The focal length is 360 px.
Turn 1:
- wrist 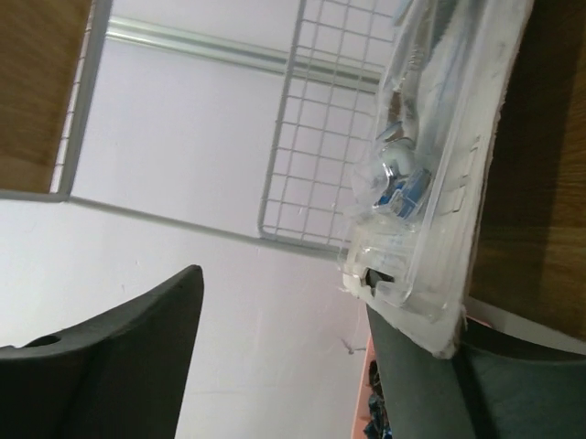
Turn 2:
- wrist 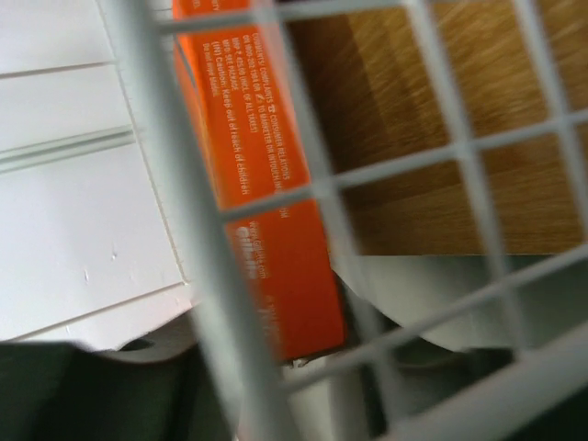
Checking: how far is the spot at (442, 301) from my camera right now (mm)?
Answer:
128 mm
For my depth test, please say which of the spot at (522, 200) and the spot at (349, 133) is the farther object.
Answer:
the spot at (349, 133)
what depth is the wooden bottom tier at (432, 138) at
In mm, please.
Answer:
93 mm
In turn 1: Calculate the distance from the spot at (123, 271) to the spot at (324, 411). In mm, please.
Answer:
439 mm
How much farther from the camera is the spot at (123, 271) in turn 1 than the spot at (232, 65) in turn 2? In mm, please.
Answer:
518 mm
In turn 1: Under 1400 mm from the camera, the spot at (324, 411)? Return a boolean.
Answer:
true
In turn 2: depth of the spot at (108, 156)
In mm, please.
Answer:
688 mm
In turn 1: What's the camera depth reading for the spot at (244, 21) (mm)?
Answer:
568 mm
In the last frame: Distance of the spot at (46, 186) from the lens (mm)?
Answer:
653 mm
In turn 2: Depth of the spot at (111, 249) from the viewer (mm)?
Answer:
687 mm
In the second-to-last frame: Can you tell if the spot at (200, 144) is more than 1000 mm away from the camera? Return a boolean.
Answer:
false
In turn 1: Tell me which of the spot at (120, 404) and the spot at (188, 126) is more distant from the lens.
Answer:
the spot at (188, 126)
